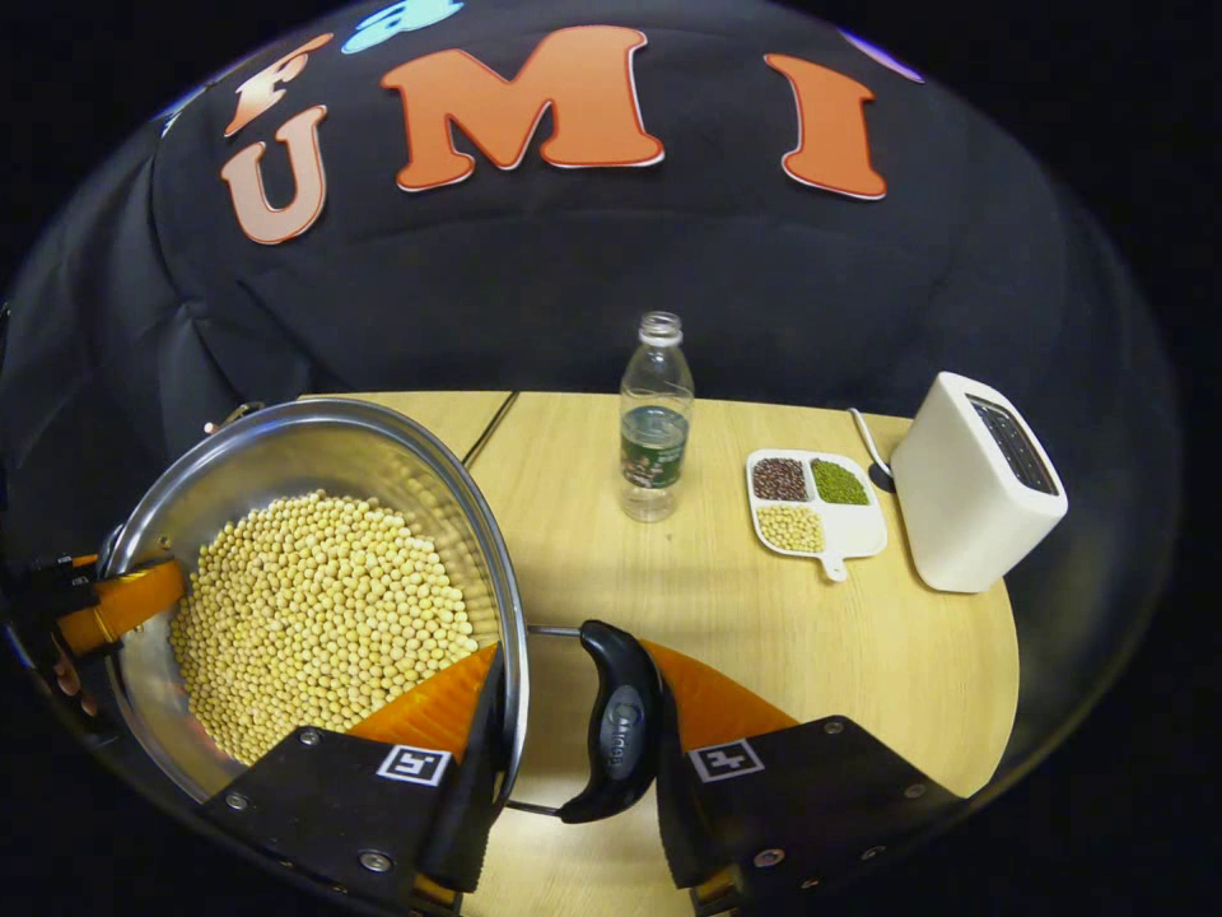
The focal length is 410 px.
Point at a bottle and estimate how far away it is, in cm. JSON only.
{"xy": [654, 392], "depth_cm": 29.3}
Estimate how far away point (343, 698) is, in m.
0.15
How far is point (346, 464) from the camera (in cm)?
21.4
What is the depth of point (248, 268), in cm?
50.8
